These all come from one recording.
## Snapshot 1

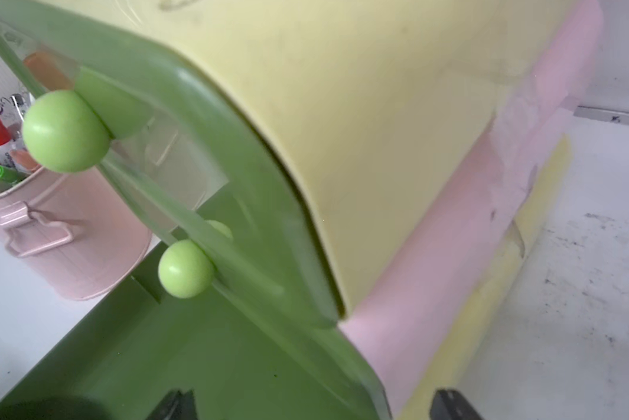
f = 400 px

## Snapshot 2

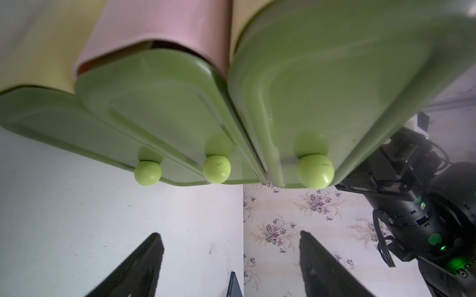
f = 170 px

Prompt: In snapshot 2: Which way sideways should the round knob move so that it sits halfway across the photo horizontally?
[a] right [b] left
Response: [a] right

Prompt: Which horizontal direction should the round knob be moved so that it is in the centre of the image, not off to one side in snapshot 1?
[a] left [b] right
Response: [b] right

